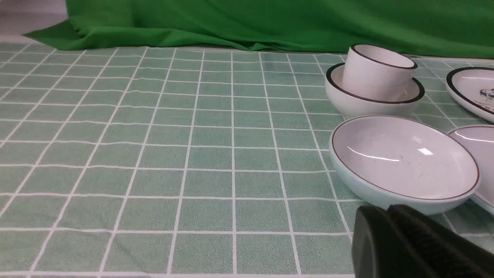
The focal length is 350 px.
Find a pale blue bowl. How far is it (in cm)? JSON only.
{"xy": [401, 158], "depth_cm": 37.4}
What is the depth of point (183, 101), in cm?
43.8
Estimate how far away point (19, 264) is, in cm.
23.9
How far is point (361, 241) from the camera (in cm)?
11.0
